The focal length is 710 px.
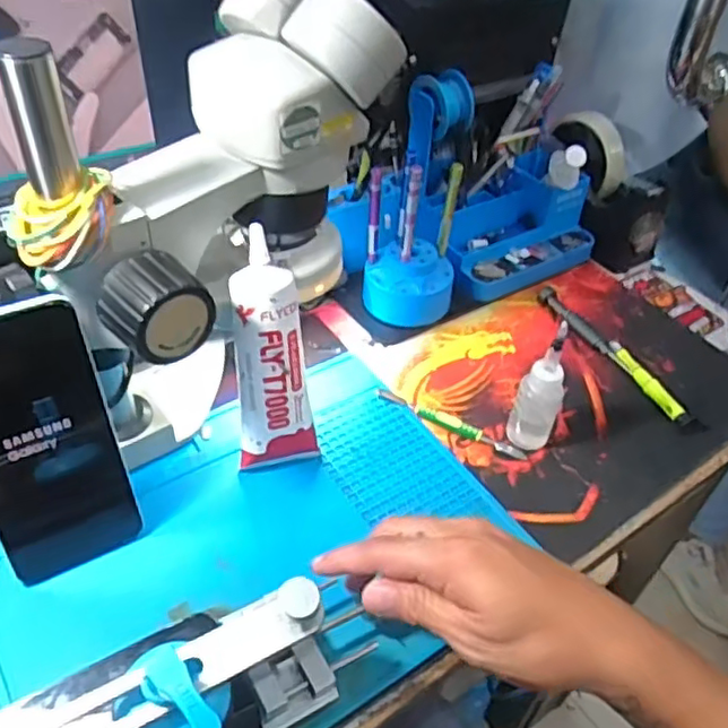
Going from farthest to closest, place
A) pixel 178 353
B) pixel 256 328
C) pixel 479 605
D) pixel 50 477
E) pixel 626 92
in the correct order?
pixel 626 92 → pixel 50 477 → pixel 256 328 → pixel 178 353 → pixel 479 605

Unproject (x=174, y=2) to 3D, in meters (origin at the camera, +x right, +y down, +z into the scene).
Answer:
(-0.122, -0.233, 0.457)

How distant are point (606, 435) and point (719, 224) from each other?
499 millimetres

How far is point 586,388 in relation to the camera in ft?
1.865

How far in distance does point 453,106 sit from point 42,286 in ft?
1.197

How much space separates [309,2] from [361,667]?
370 millimetres

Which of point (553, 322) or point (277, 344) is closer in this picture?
point (277, 344)

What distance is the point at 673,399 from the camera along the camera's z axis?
21.56 inches

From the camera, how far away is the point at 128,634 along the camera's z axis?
0.405 metres

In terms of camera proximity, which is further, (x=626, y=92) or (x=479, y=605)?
(x=626, y=92)

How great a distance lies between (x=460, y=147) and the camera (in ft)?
2.026

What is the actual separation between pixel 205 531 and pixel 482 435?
0.212 metres

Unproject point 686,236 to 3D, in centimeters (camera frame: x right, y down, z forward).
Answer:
(42.3, -16.7, 92.7)

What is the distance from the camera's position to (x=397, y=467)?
0.499 meters

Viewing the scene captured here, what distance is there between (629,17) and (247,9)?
1.512 ft

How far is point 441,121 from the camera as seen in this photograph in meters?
0.591

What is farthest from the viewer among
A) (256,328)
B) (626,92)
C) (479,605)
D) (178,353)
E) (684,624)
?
(684,624)

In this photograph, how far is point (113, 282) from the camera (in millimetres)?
367

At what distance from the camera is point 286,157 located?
1.304 ft

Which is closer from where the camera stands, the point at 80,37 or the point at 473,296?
the point at 80,37

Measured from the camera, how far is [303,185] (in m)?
0.428

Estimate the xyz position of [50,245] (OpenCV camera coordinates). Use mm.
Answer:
(-157, -59, 354)

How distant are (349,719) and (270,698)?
2.11 inches
